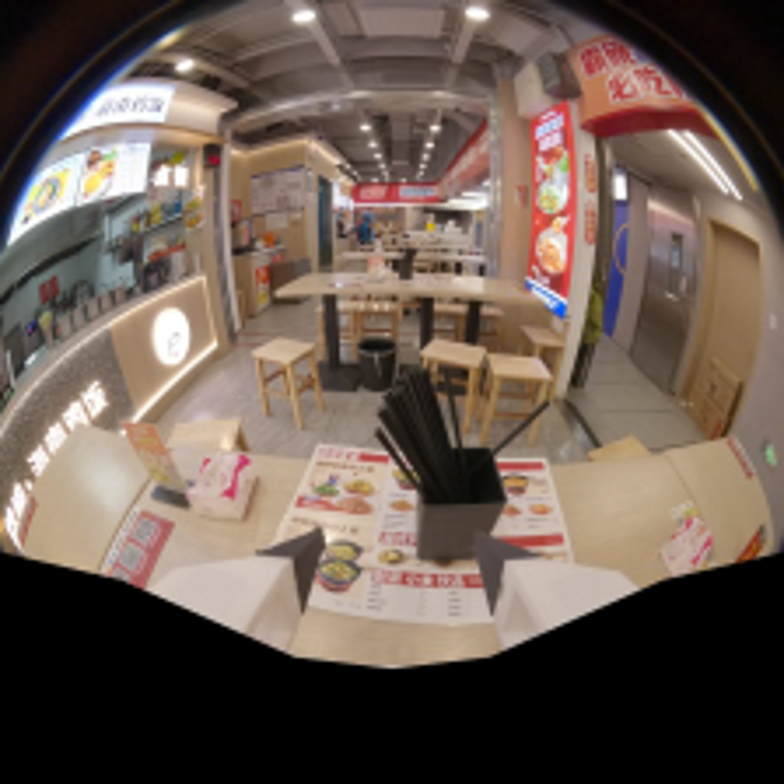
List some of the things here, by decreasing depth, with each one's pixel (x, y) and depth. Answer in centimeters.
1. wooden stool: [491, 323], 244.0 cm
2. long wooden table: [337, 376], 210.4 cm
3. black trash bin: [376, 358], 194.6 cm
4. wooden stool: [537, 341], 185.1 cm
5. wooden stool: [281, 351], 166.6 cm
6. wooden stool: [439, 355], 159.9 cm
7. menu display screen: [554, 194], 155.2 cm
8. wooden stool: [502, 365], 154.4 cm
9. paper menu: [365, 509], 41.9 cm
10. pink tissue pack: [225, 484], 38.5 cm

